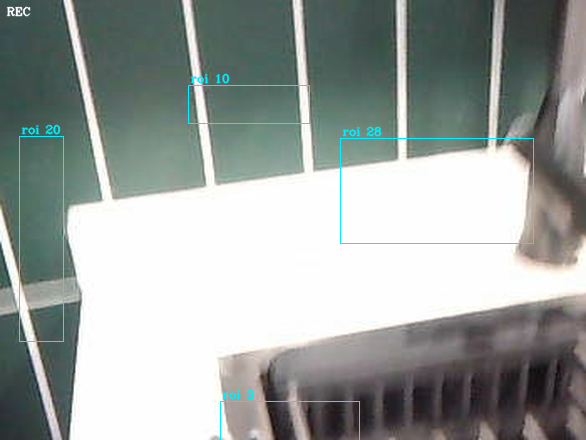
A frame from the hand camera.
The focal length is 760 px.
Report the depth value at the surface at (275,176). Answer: Approximately 59.2 cm
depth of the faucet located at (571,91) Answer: Approximately 50.8 cm
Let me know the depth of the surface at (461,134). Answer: Approximately 60.6 cm
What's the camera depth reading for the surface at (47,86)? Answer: Approximately 52.7 cm
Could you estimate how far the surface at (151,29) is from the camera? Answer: Approximately 52.1 cm
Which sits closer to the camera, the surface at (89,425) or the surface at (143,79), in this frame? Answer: The surface at (89,425)
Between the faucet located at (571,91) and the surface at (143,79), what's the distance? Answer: Approximately 29.7 cm
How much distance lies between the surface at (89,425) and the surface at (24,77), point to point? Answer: Approximately 23.6 cm
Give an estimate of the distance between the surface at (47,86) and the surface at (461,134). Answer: Approximately 31.7 cm
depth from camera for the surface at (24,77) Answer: Approximately 52.1 cm
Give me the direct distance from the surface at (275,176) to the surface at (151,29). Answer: Approximately 14.8 cm
